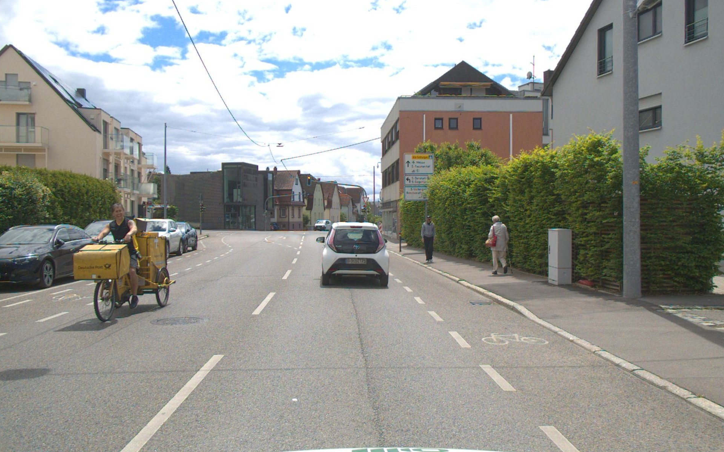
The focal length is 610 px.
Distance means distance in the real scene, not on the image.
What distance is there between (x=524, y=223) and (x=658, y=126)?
23.1 ft

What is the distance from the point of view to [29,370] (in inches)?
251

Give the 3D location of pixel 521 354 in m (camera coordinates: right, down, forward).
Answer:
(1.90, 1.46, 7.28)

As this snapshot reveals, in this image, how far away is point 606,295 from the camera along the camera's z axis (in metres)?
11.4

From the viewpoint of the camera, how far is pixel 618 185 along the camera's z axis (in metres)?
11.6

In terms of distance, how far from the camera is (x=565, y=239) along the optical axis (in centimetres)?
1354

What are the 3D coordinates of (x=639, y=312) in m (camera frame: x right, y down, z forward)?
(4.41, 1.32, 9.67)

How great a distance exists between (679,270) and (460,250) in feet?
40.7

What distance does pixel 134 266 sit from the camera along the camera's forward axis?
32.2ft

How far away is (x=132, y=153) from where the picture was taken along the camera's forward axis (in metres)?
49.6

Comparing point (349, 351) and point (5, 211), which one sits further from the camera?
point (5, 211)

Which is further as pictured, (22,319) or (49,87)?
(49,87)

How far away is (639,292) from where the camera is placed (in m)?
11.1

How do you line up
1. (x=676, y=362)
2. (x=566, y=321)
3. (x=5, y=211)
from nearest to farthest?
(x=676, y=362) < (x=566, y=321) < (x=5, y=211)

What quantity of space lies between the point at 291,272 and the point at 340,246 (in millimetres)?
4354

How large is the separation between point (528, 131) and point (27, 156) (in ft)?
119

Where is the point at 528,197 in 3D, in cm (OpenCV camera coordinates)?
(444, -73, 1621)

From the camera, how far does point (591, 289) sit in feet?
41.2

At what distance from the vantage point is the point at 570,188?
1357 cm

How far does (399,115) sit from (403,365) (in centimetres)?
4167

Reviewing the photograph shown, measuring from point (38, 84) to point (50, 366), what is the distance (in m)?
42.5

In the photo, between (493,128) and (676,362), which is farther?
(493,128)

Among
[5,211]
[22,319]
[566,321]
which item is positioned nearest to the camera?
[566,321]
